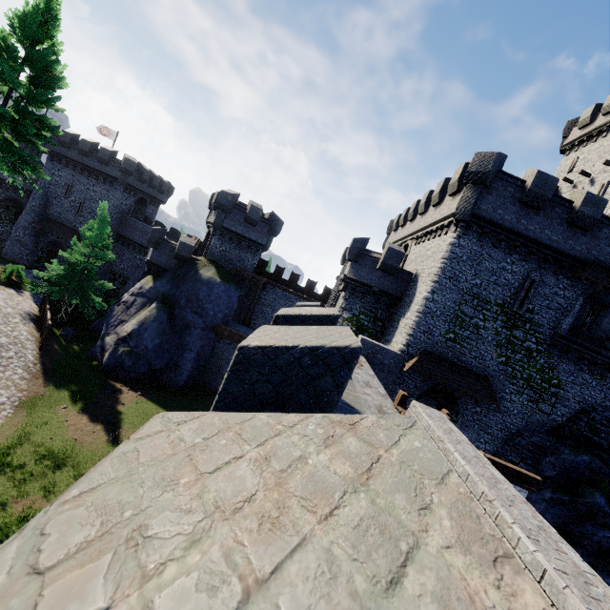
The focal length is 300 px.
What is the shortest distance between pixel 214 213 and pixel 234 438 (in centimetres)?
3289

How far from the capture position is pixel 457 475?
589cm

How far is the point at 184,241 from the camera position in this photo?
28281 millimetres

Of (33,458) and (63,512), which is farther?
(33,458)

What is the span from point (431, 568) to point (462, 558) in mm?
93

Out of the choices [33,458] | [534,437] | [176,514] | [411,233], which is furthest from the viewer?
[411,233]

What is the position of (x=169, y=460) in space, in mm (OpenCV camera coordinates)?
(-511, 586, 1146)

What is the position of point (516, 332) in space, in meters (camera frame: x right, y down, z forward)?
(12.96, 1.67, 18.72)

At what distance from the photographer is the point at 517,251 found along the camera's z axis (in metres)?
18.3

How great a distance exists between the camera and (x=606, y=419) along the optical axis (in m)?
18.7

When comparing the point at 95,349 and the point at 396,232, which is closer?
the point at 95,349

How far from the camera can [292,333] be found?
3.91m

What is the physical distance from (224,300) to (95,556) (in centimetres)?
2824

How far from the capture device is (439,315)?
18781 millimetres

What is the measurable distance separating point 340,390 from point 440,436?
5049 mm

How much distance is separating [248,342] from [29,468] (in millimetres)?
17611

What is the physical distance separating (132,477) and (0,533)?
16.4 meters

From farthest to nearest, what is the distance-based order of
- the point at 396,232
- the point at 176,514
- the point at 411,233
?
the point at 396,232 → the point at 411,233 → the point at 176,514

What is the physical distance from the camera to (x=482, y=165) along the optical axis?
57.2ft

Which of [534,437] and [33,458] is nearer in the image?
[33,458]

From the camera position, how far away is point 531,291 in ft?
60.2

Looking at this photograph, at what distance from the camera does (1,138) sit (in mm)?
15328

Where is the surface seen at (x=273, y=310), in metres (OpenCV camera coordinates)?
(-3.57, 0.59, 34.12)
